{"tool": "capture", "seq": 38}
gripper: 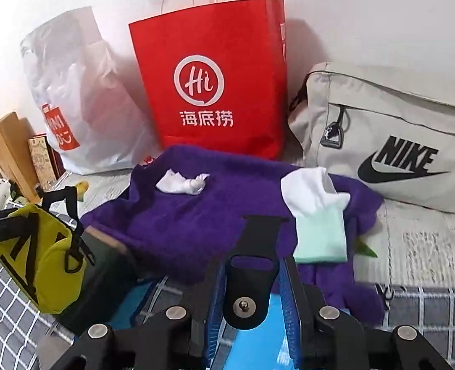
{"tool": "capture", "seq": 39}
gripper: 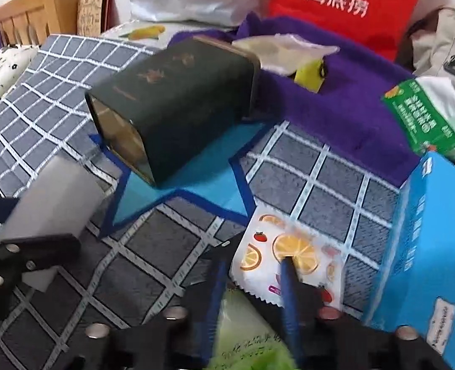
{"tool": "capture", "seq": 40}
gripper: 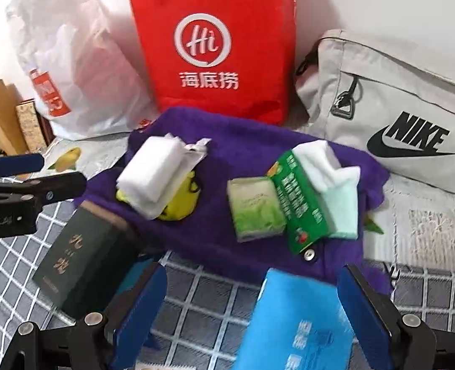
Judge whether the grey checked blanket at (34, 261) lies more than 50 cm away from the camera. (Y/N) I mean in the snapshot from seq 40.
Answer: N
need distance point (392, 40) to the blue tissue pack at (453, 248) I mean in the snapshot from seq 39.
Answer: 34.0 cm
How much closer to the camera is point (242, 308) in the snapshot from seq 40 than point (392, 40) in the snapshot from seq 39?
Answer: 4.5 cm
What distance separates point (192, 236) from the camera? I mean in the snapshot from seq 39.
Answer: 16.2 cm
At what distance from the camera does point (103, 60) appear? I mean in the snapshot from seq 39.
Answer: 28.9 cm
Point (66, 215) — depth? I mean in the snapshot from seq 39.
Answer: 13.4 cm
